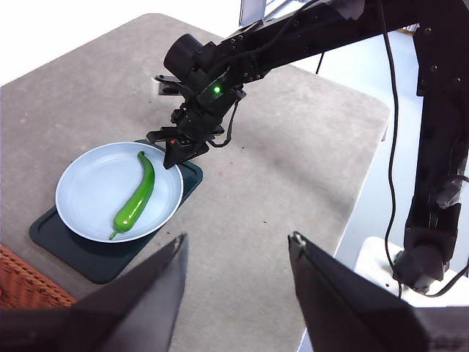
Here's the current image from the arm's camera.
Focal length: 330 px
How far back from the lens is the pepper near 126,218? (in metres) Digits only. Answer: 0.537
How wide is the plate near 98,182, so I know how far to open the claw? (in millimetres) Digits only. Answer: 203
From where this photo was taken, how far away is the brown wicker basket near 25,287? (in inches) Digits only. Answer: 16.5
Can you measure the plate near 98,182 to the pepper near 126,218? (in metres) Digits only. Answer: 0.108
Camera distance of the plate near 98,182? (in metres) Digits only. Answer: 0.597
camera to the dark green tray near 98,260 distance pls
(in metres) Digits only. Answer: 0.502
